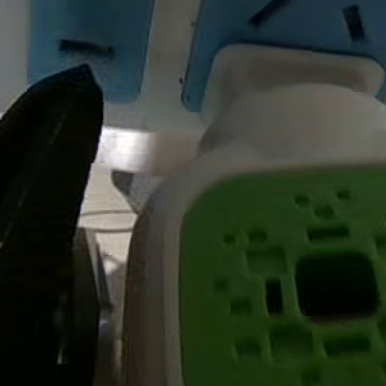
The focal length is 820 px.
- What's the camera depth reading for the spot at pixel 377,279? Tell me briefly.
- It's about 85 mm away.
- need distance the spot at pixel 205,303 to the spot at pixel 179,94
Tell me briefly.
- Estimated: 52 mm.
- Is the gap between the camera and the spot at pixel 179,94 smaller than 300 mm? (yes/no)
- Yes.
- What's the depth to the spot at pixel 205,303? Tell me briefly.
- I'd say 86 mm.
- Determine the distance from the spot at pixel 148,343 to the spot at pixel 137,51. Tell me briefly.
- Roughly 53 mm.
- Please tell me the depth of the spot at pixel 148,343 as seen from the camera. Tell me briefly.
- 87 mm.
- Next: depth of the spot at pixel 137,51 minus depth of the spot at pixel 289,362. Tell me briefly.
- My estimate is 43 mm.
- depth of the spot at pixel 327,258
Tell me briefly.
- Close to 87 mm.
